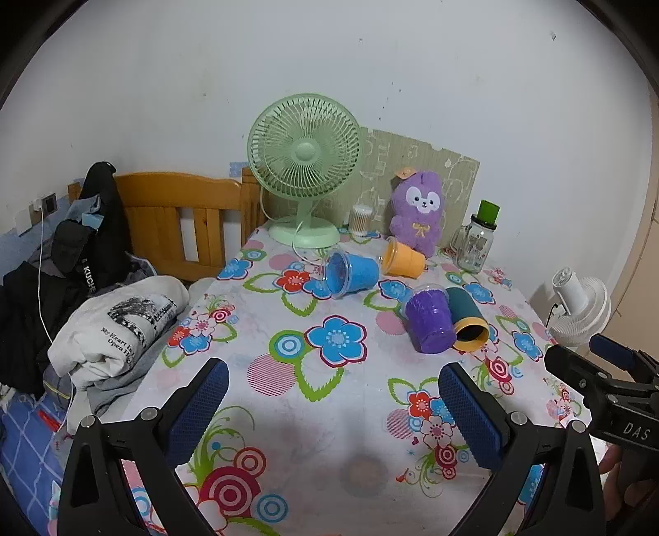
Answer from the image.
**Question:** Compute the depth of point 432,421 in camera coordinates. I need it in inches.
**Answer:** Roughly 9.6 inches

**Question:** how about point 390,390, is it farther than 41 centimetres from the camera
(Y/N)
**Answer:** N

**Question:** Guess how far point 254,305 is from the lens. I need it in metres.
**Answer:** Roughly 0.371 metres

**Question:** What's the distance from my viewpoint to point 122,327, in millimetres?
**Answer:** Roughly 346 millimetres

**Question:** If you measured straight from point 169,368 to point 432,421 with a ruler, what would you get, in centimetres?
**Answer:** Roughly 31.5 centimetres

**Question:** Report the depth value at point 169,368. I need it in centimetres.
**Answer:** Roughly 24.7 centimetres

